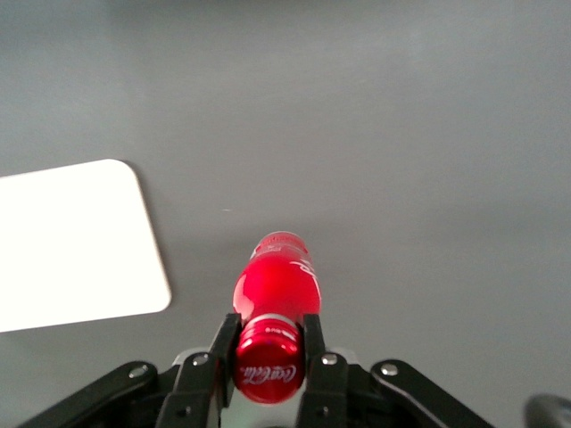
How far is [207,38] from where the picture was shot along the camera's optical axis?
0.489m

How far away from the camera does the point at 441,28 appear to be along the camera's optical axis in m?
0.470

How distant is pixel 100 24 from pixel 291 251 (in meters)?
0.493

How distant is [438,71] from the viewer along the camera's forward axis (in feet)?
1.589

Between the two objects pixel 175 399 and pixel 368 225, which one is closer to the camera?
pixel 175 399

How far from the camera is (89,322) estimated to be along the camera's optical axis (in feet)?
2.040

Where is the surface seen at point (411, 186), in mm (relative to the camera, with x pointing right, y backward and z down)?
(188, -528, -43)

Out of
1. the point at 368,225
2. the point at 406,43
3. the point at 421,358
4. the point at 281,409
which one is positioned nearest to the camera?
the point at 406,43

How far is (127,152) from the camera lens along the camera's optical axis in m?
0.537

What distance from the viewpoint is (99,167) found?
1.786ft

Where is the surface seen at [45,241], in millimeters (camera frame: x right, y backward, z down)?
(-418, -584, 46)

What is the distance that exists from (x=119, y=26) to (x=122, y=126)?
141mm

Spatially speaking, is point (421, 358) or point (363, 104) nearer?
point (363, 104)

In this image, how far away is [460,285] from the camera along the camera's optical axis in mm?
566

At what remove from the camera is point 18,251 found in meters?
0.592

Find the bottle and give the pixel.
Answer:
[276,283]

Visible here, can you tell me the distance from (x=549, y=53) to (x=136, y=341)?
80.2cm

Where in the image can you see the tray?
(80, 242)

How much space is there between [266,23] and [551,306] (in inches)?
25.08
